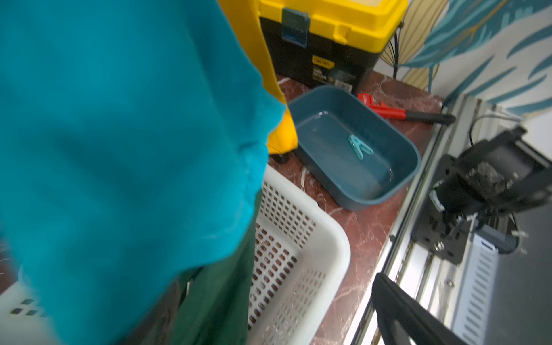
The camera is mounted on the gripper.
Suppose the light blue clothespin at pixel column 359, row 146 moved straight down the image without any sideways drift. Would it end up in the right half of the frame?
Yes.
With sorted(objs, key=lambda o: o.x), would the light blue clothespin at pixel column 359, row 146 appear after or before a detection at the image's centre column?
After.
